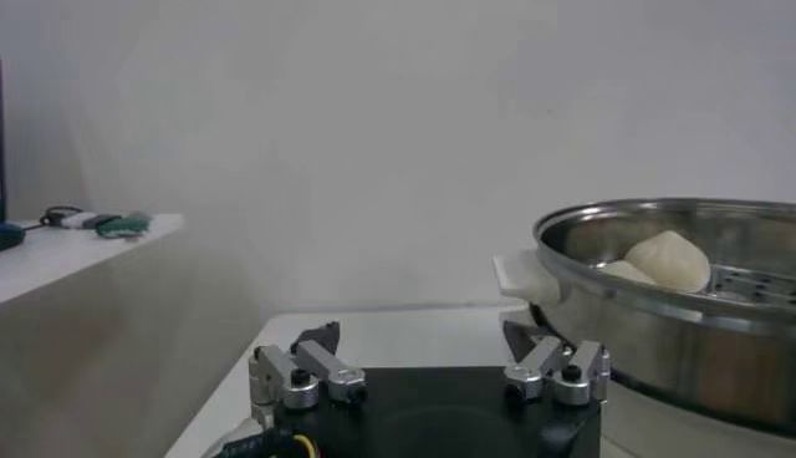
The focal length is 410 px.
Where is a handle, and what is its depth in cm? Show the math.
Position in the image: (526, 281)
Opposite edges: (499, 286), (551, 274)
Size in the image = √((551 − 499)² + (286 − 274)²) = 53 px
Physical size ≈ 4.2 cm
Distance from the camera = focal length × physical size ÷ size in the image = 410 × 4.2 ÷ 53 = 32.5 cm
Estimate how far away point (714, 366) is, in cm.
22.5
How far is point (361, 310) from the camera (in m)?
0.744
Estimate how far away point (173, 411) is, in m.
0.818
